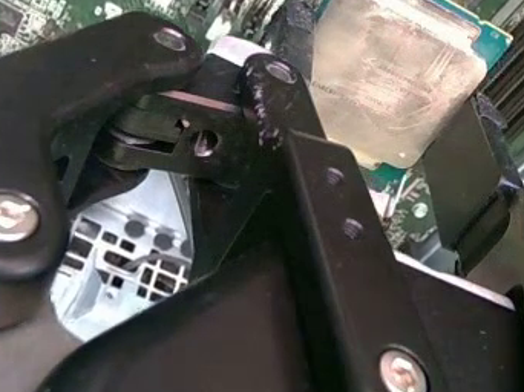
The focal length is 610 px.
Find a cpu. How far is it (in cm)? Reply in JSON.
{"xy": [400, 66], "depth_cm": 14.4}
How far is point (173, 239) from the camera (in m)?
0.332
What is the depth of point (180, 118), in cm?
10.3
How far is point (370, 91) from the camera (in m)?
0.147
